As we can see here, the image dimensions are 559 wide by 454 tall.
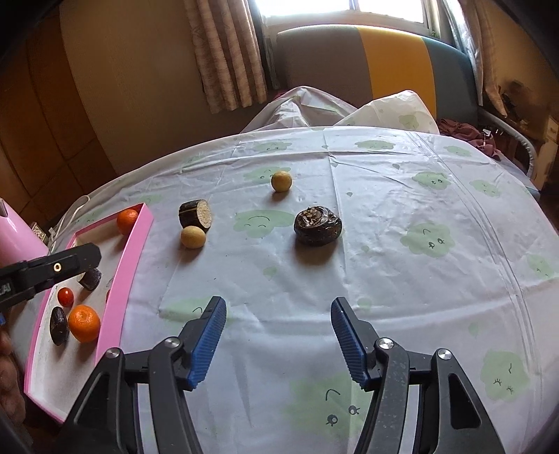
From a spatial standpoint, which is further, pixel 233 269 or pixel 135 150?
pixel 135 150

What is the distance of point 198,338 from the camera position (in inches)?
3.11

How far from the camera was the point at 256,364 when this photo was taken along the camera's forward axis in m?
0.131

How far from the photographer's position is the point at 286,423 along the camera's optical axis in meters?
0.099

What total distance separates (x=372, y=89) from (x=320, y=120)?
0.420 m

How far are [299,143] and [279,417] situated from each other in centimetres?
37.7

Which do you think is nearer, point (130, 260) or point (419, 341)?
point (419, 341)

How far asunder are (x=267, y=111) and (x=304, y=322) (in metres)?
0.702

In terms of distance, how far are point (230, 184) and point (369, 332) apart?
27.1cm

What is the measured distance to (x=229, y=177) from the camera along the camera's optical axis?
310mm

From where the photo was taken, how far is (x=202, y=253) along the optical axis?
0.216 metres

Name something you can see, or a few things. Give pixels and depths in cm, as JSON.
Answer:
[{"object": "wrinkled dark fruit", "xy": [317, 226], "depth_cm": 18.0}, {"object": "yellow fruit", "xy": [192, 237], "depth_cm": 21.2}, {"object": "dark stub", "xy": [196, 215], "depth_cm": 21.9}]

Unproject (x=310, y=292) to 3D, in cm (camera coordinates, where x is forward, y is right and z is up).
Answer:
(16.4, 2.6, -3.8)

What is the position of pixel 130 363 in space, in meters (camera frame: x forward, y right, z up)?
(0.061, -0.059, -0.048)

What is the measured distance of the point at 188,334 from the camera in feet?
0.267

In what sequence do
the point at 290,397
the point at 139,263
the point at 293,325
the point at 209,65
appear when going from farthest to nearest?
the point at 209,65
the point at 139,263
the point at 293,325
the point at 290,397

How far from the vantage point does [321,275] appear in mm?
173

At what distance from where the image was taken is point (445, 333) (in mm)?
114
